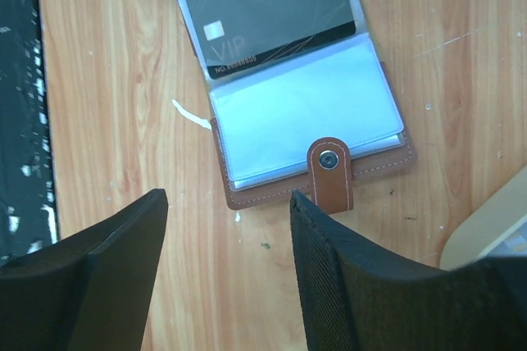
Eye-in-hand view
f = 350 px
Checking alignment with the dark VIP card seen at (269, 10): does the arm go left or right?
right
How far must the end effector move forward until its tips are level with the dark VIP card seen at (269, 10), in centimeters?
10.4
